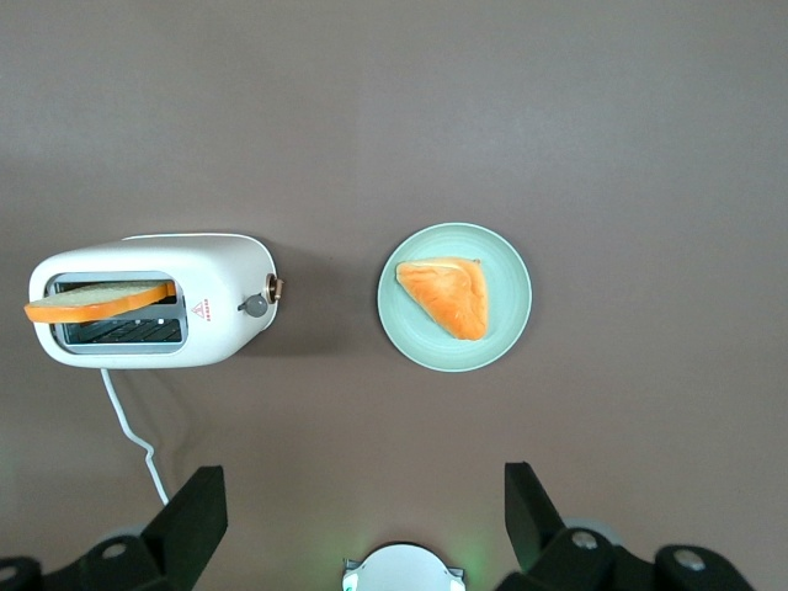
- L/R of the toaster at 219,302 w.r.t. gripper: left
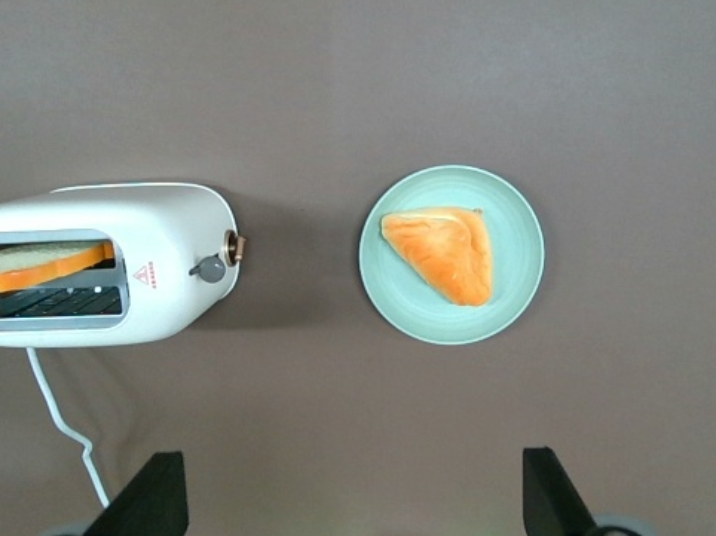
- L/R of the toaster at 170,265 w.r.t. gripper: left
